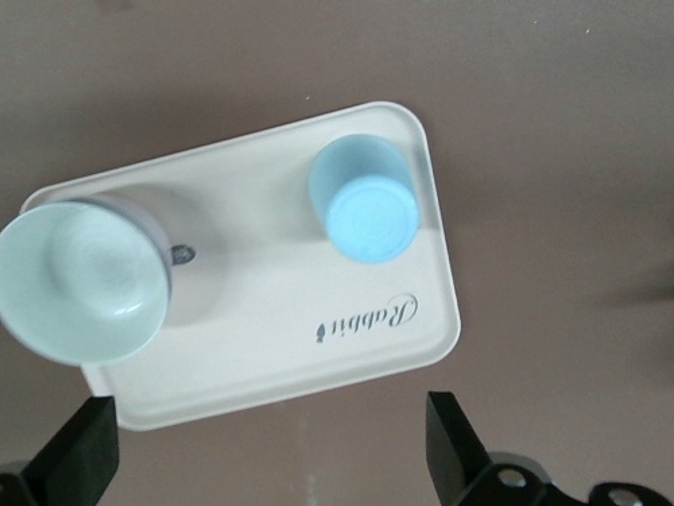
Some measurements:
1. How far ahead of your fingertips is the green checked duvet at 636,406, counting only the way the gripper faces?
Not in the image.
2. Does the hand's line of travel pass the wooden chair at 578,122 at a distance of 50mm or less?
Not in this picture.
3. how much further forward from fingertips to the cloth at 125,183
Cloth not found.
